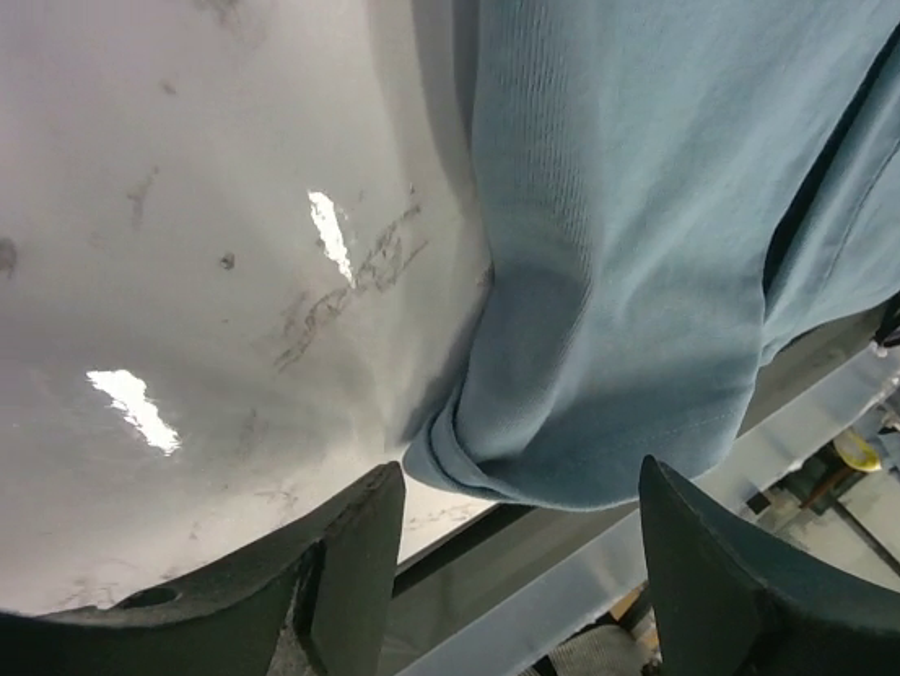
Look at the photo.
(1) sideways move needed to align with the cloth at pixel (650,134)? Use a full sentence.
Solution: Laterally, the cloth at pixel (650,134) lies away from the gripper tips by 1.1 inches right.
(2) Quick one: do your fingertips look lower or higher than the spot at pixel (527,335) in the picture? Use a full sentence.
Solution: In the picture, the fingertips appear lower than the spot at pixel (527,335).
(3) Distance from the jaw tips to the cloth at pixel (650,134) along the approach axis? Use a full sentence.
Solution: The forward offset of the cloth at pixel (650,134) from the gripper's fingertips along the approach axis is 1.5 inches.
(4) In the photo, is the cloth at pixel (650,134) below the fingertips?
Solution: No.
